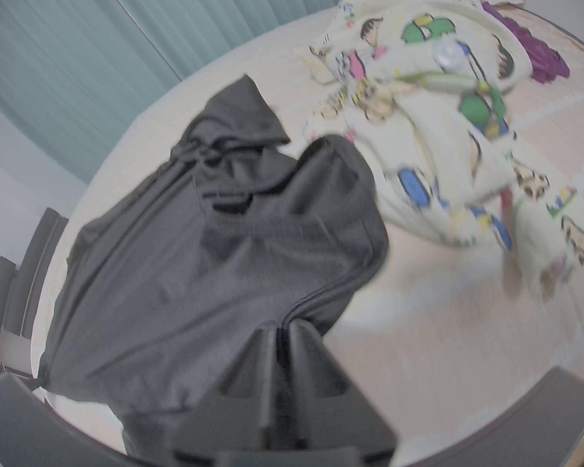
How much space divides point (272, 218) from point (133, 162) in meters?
0.489

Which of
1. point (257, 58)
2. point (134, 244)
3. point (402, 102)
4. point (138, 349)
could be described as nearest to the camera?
point (402, 102)

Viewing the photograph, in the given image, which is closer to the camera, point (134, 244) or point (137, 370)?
point (137, 370)

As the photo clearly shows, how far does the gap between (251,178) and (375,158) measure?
0.097 meters

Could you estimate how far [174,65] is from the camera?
36.77 inches

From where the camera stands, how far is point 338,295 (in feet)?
0.334

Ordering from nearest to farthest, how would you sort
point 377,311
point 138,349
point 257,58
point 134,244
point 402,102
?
point 402,102
point 377,311
point 138,349
point 134,244
point 257,58

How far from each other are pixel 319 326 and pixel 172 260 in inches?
5.18

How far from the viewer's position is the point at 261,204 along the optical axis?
138 mm

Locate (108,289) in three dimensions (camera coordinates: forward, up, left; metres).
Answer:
(0.172, -0.070, 0.212)

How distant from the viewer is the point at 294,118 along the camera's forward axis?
0.199m

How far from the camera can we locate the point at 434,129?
0.233ft

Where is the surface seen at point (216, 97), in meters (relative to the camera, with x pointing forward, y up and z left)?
(0.183, 0.153, 0.083)

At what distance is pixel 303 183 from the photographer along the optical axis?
0.122 metres

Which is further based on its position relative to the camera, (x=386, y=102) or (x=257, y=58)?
(x=257, y=58)

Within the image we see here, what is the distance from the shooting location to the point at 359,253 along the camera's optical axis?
0.342ft

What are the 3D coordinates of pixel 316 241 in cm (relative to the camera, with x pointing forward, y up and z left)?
(11.2, -0.5, -1.4)

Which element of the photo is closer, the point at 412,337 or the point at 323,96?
the point at 412,337

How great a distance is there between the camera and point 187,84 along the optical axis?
0.652 metres

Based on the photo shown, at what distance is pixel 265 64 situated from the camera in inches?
13.81

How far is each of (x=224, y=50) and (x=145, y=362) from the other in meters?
1.592

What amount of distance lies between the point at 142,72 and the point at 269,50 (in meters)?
1.259

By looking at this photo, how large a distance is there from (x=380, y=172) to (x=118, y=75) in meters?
1.837
